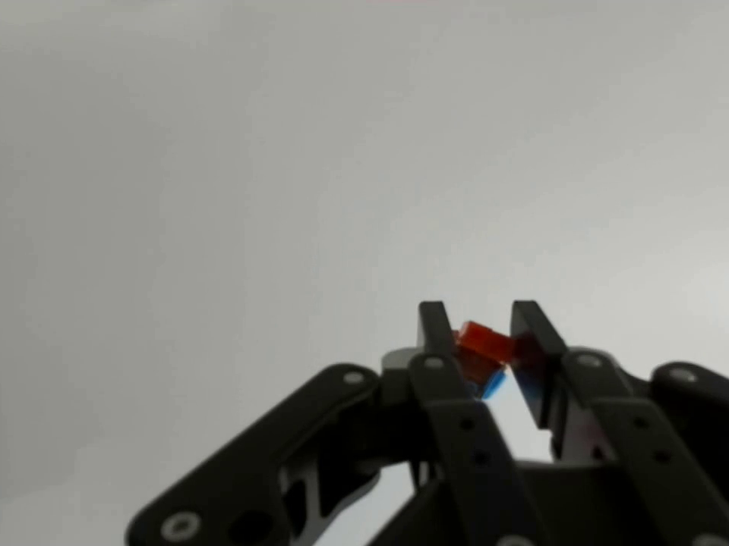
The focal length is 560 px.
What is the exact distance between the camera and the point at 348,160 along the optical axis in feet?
0.870

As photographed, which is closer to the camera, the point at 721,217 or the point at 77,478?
the point at 77,478

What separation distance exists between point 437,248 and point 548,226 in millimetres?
59

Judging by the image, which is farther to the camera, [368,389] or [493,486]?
[368,389]

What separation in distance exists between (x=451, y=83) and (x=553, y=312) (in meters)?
0.125

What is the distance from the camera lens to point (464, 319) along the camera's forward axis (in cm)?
26.9

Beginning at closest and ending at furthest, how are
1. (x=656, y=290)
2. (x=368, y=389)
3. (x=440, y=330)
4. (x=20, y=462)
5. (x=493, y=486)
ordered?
(x=493, y=486), (x=368, y=389), (x=440, y=330), (x=20, y=462), (x=656, y=290)

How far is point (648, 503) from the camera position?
0.248 feet

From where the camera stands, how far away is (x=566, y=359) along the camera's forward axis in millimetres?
128

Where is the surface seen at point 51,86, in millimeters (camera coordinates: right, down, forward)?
(-136, -81, 249)

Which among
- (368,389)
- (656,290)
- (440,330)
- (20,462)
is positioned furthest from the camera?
(656,290)

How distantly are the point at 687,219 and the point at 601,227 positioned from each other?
4.9 centimetres

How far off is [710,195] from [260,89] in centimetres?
23.8

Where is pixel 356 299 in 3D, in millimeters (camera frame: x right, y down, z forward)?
(-4, 12, 262)

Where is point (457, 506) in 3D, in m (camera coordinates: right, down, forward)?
(0.013, 0.032, 0.076)

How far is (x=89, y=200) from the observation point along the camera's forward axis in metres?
0.248

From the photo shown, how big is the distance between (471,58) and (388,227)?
0.096m

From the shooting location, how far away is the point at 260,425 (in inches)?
4.12

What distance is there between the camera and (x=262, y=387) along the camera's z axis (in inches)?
10.00

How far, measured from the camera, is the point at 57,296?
244 millimetres

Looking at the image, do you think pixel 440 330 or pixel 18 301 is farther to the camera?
pixel 18 301

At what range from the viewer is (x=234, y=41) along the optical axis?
26.1cm

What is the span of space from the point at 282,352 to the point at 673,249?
8.16 inches
